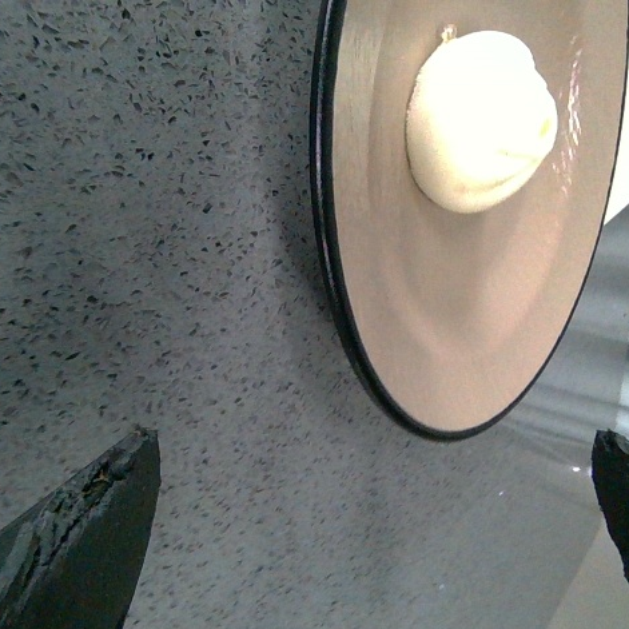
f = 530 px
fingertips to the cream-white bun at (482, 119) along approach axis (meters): 0.095
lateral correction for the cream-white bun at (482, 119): right
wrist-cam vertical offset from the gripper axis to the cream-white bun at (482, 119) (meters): up: 0.044
